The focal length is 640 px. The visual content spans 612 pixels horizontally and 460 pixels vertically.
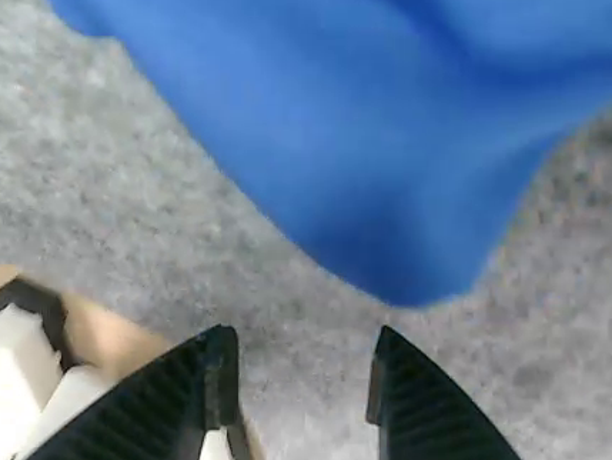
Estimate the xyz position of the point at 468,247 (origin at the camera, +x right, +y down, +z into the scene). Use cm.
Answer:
(3.5, 0.4, 14.0)

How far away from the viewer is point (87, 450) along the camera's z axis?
0.300 ft

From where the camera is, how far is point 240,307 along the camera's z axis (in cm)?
16.6

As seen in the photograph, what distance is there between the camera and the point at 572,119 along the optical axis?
120mm

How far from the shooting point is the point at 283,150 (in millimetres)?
133

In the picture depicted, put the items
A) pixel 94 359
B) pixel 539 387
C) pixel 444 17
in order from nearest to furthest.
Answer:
1. pixel 444 17
2. pixel 539 387
3. pixel 94 359

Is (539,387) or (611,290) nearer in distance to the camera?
(611,290)

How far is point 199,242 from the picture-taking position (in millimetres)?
157

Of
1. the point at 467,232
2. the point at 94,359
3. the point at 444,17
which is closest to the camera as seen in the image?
the point at 444,17

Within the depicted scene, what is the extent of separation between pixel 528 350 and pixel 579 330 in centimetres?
1.3

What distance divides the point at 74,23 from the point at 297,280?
0.249ft

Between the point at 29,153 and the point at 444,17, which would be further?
the point at 29,153

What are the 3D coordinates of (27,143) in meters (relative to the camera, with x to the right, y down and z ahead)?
(-0.065, -0.020, 0.149)

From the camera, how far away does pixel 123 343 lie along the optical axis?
0.187 metres

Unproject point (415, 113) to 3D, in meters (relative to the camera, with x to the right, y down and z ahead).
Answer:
(0.021, -0.022, 0.124)

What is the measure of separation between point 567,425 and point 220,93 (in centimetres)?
12.4

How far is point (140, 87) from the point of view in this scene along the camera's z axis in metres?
0.136

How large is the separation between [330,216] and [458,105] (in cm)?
3.6

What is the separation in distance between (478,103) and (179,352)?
7.3cm

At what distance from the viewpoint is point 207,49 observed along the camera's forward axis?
0.407ft

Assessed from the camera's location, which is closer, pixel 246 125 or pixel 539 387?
pixel 246 125

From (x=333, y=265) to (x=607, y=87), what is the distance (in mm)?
65

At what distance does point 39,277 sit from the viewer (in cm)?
17.4
